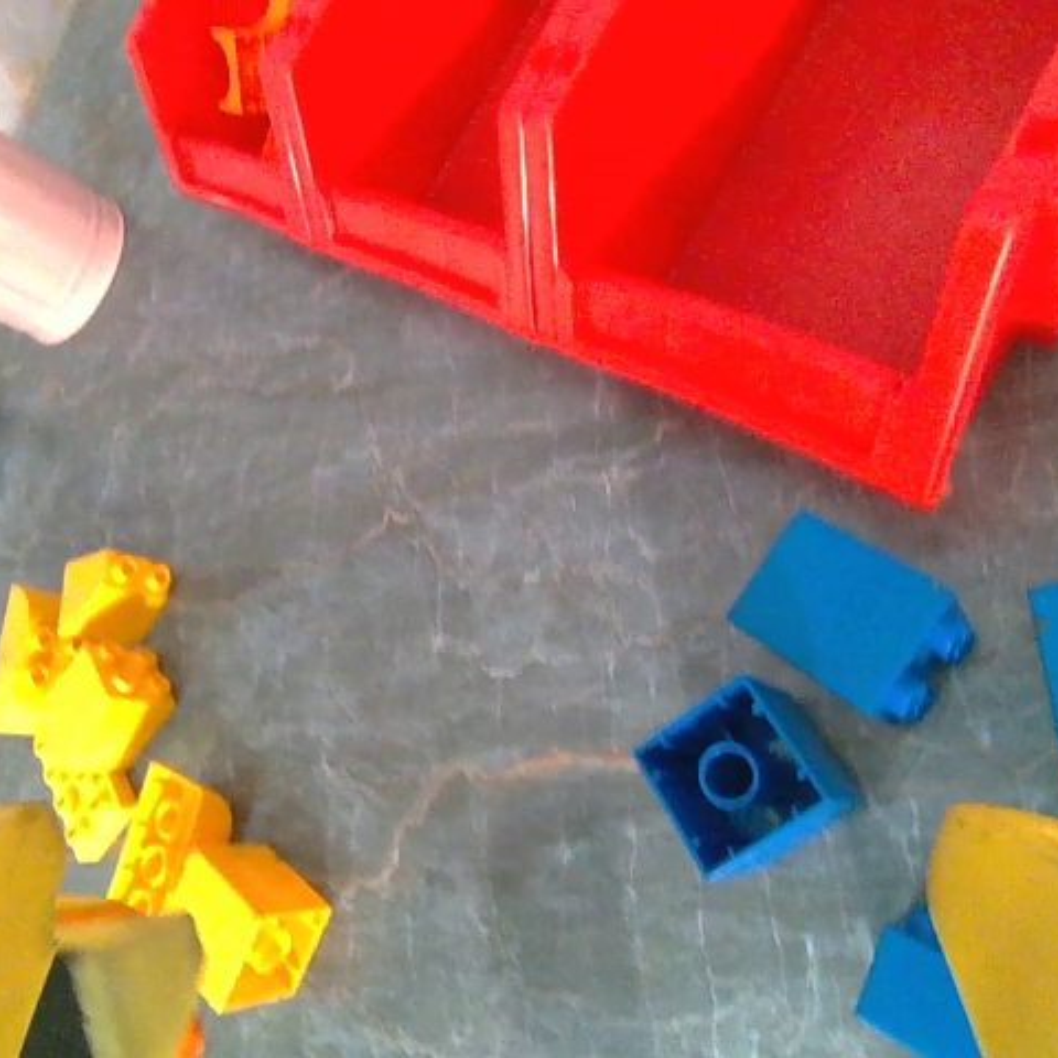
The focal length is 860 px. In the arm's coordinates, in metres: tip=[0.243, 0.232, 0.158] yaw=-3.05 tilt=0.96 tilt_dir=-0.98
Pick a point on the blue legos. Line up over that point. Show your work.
Blue legos: pixel (741, 772)
Going straight down, the gripper lands at: (796, 839)
Error right in the image ≈ -0.011 m
Error up in the image ≈ 0.014 m
Image right, in the arm's axes = (cos(yaw), sin(yaw)) = (cos(-3.05), sin(-3.05)) = (-0.996, -0.091)
Image up, in the arm's axes = (-sin(yaw), cos(yaw)) = (0.091, -0.996)
Move = error right * image right + error up * image up = -0.011 * (-0.996, -0.091) + 0.014 * (0.091, -0.996) = (0.012, -0.013) m
Target = tip + move = (0.243, 0.232) + (0.012, -0.013) = (0.255, 0.219) m
Distance to move = sqrt(0.012^2 + (-0.013)^2) = 0.018 m
Already lined up (within 0.02 m)? 0.018 < 0.02, so yes
